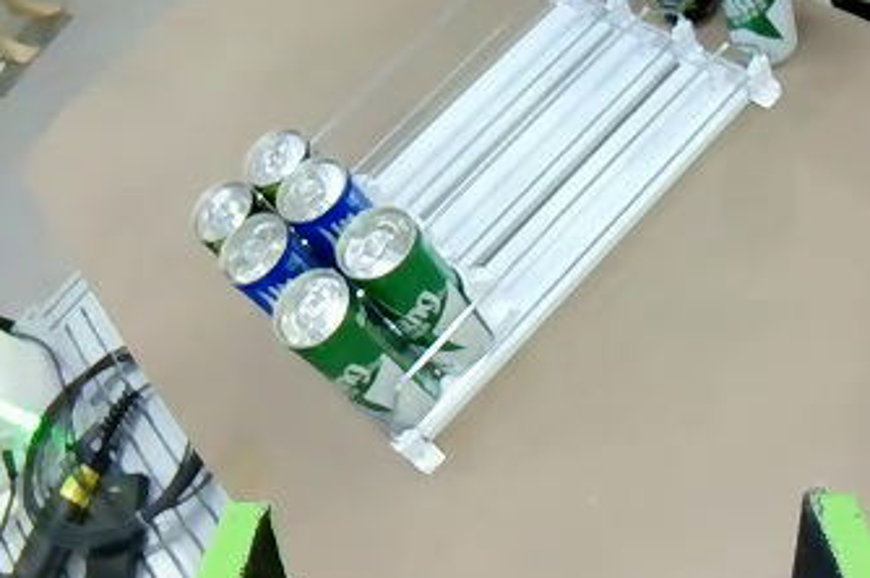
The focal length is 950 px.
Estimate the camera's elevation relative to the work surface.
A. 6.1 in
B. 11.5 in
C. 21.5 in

C

